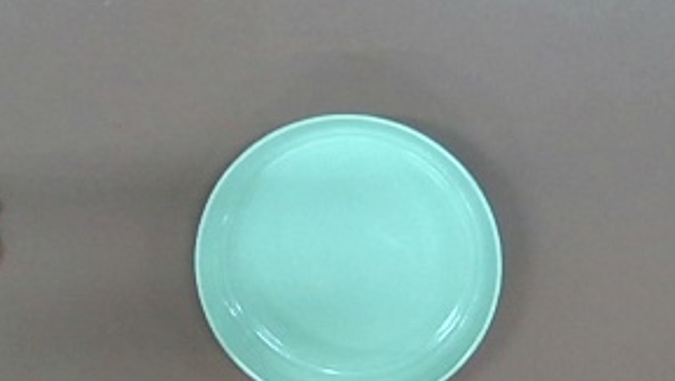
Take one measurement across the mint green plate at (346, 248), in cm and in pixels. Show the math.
Physical size ~ 19.6 cm
Edge pixels: (197, 262), (500, 262)
Size in pixels = 500 - 197 = 303 px
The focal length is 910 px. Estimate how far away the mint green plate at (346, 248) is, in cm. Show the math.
Depth = focal length * physical size / size in pixels = 910 * 19.6 / 303 = 58.9 cm
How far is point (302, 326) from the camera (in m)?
0.612
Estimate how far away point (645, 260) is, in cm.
59.9
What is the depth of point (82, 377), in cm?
63.0
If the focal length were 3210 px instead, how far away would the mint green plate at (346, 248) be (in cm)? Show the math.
Depth = focal length * physical size / size in pixels = 3210 * 19.6 / 303 = 207.6 cm
